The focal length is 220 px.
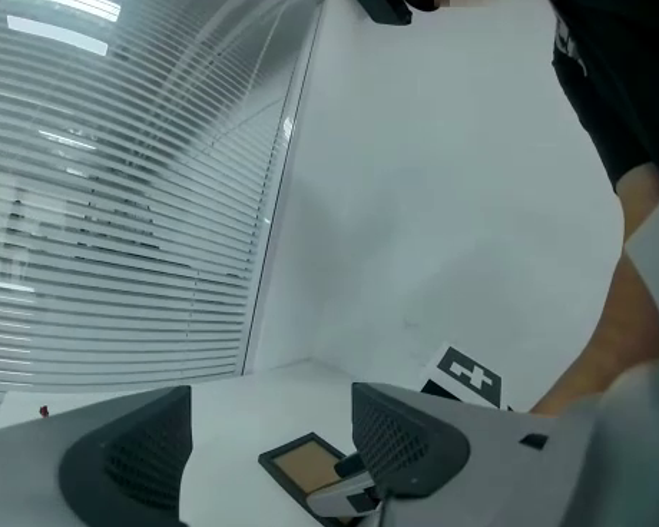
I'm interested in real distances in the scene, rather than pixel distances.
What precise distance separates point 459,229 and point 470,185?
0.139 metres

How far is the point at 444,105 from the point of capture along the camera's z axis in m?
0.652

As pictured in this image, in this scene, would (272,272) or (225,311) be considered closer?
(225,311)

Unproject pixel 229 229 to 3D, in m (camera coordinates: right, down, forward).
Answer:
(-0.224, -0.081, 0.456)

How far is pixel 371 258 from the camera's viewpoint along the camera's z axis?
28.11 inches

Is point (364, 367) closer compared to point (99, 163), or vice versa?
point (99, 163)

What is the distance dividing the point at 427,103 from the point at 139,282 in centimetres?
100.5

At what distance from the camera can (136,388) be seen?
265 mm

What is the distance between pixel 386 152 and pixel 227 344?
2.599 feet

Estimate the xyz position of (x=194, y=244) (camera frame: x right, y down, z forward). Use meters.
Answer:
(-0.272, -0.044, 0.383)

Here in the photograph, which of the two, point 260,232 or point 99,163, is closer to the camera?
point 99,163

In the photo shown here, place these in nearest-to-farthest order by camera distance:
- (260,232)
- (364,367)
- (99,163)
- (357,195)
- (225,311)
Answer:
(99,163) → (225,311) → (260,232) → (364,367) → (357,195)

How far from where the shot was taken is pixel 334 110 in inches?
30.38

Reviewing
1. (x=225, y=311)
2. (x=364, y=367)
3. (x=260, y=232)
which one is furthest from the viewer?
(x=364, y=367)

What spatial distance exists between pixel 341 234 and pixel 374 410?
0.722m

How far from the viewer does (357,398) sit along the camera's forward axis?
0.279 ft

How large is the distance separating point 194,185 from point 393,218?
1.886 feet

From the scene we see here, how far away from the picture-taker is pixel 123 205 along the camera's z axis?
10.29 inches

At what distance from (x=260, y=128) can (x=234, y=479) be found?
0.707 m

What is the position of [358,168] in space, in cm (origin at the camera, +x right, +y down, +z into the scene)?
(11.5, -34.9, 78.1)

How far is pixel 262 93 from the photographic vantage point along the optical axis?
488 millimetres

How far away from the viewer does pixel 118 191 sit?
25.0 centimetres

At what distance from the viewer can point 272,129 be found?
536 millimetres
